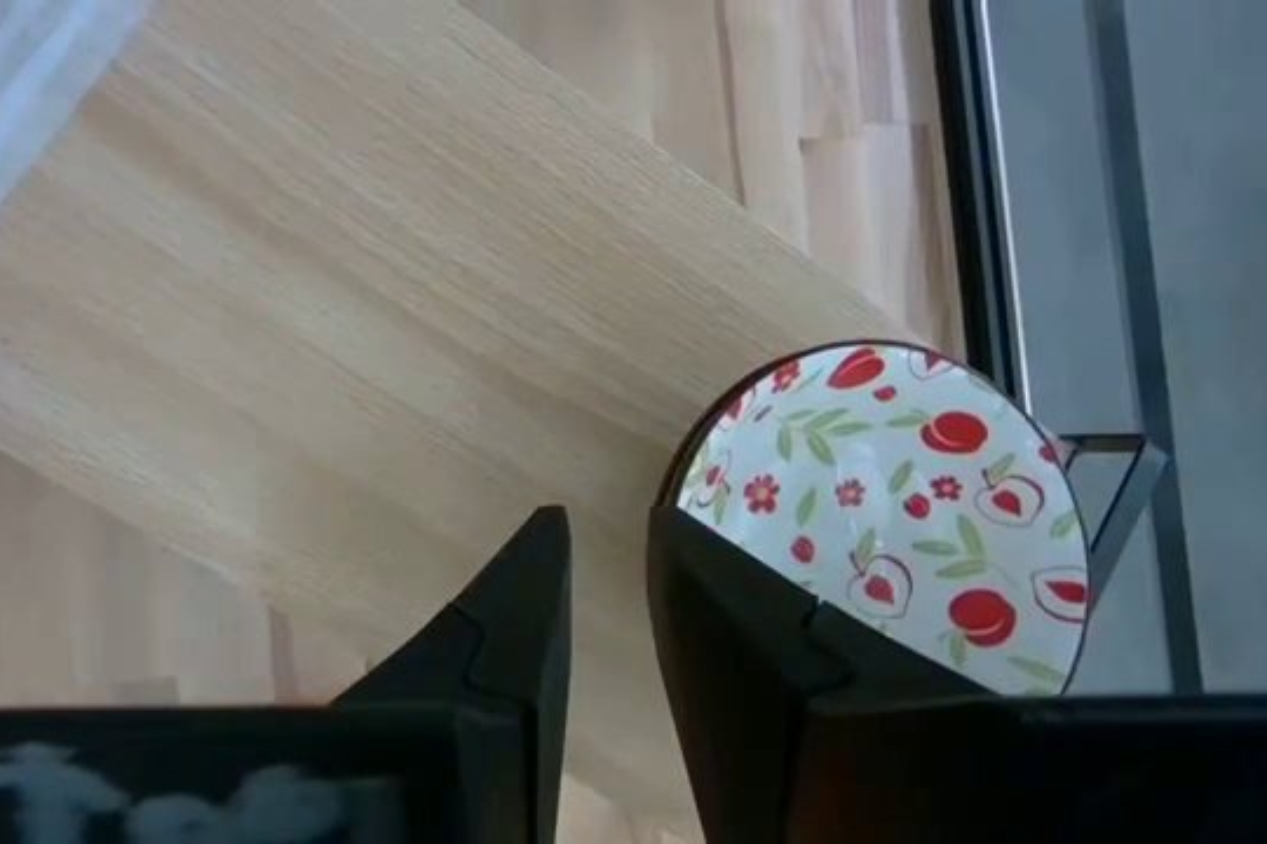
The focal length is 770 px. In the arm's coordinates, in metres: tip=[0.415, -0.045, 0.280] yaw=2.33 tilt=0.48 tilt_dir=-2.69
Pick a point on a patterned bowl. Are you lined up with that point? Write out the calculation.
Patterned bowl: at (876, 477)
Spot straight below the gripper: (519, 521)
Offset right in the image ≈ 0.104 m
Offset up in the image ≈ 0.015 m
Image right, in the arm's axes = (cos(yaw), sin(yaw)) = (cos(2.33), sin(2.33)) = (-0.688, 0.725)
Image up, in the arm's axes = (-sin(yaw), cos(yaw)) = (-0.725, -0.688)
Move = offset right · image right + offset up · image up = 0.104 · (-0.688, 0.725) + 0.015 · (-0.725, -0.688) = (-0.082, 0.065) m
New position = tip + move = (0.415, -0.045) + (-0.082, 0.065) = (0.333, 0.020) m
Distance to move = √((-0.082)² + 0.065²) = 0.105 m
Lined up (within 0.02 m)? 0.105 ≥ 0.02, so no
